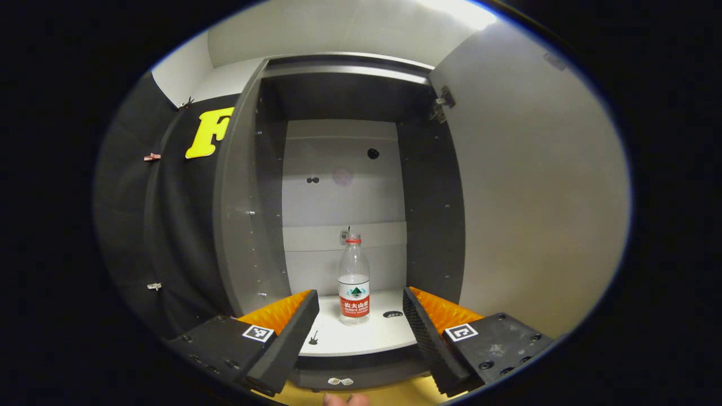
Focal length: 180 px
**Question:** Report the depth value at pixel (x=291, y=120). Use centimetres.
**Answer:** Approximately 47.8 cm.

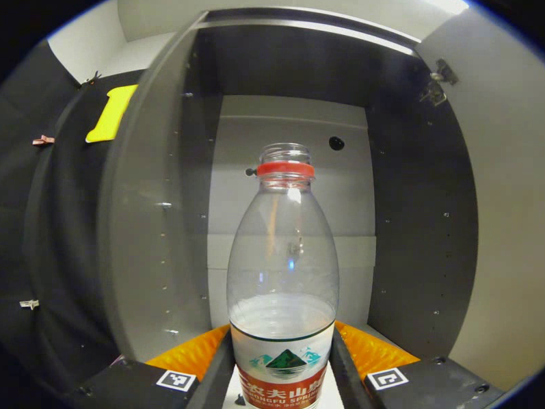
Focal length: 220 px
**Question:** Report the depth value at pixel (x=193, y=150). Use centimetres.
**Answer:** Approximately 30.4 cm.

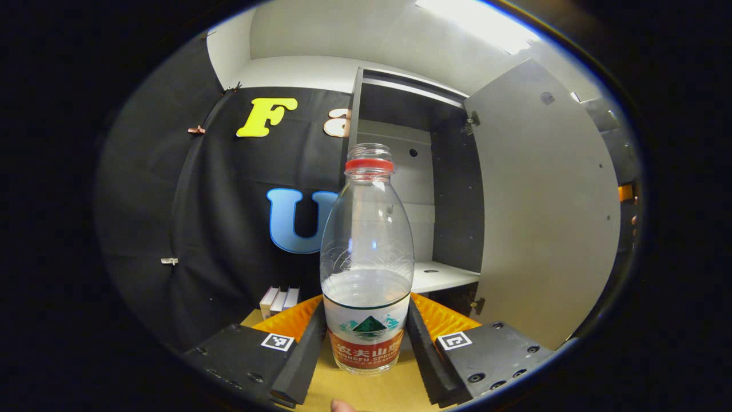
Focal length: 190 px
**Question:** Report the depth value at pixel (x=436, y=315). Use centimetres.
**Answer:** Approximately 9.3 cm.

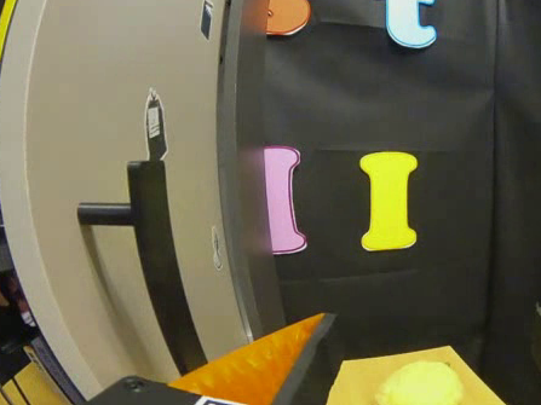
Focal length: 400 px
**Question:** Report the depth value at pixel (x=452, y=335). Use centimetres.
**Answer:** Approximately 100.4 cm.

